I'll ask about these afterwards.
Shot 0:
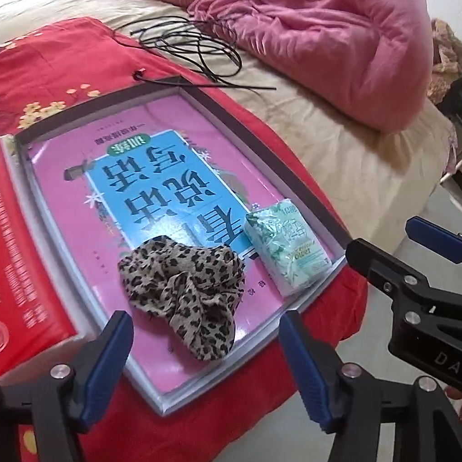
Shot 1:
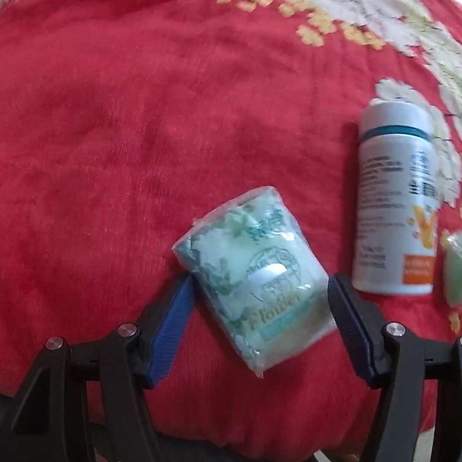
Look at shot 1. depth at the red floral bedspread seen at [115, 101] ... 12.0 cm
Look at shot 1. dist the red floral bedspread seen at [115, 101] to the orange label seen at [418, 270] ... 18.4 cm
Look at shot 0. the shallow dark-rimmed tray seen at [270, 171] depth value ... 29.1 cm
